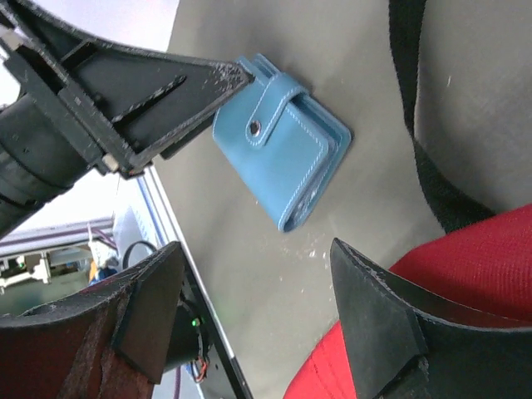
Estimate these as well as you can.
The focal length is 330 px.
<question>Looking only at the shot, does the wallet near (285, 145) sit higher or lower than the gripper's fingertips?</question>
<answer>Higher</answer>
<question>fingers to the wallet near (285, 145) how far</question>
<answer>Around 69 mm</answer>
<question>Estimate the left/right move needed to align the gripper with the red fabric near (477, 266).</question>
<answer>66 mm to the right</answer>
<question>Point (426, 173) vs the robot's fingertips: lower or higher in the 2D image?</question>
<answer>Higher</answer>
